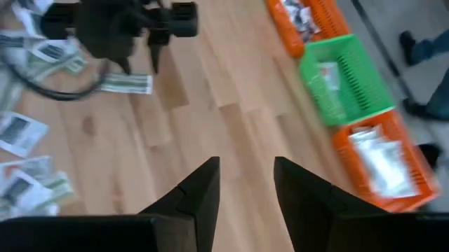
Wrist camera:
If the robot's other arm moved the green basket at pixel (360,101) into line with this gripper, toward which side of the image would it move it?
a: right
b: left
b
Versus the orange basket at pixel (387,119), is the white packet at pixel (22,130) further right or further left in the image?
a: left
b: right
a
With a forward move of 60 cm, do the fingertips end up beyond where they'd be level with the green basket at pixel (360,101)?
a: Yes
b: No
a
